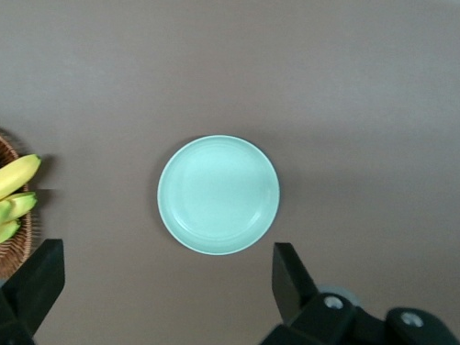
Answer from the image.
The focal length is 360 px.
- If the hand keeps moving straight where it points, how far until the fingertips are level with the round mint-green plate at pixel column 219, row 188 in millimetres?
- 428 mm.
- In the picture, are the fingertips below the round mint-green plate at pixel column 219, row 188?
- Yes.
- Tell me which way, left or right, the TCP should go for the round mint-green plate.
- Right.
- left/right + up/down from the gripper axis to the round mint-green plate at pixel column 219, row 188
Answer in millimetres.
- 58 mm to the right, then 76 mm down.
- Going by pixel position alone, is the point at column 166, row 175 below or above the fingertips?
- Above.
